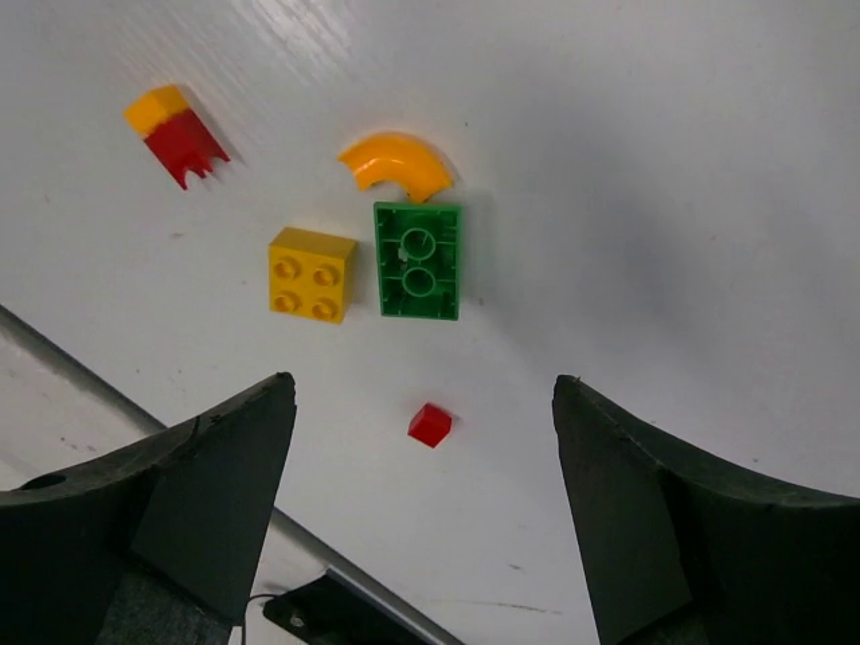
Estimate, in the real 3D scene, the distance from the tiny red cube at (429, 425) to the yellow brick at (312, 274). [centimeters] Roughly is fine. 10cm
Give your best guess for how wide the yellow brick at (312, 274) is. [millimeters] 34mm
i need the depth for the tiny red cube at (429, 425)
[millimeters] 263mm
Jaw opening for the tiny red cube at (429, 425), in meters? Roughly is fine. 0.02m
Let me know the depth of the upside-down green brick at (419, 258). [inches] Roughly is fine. 8in
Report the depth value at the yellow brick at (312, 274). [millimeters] 211mm
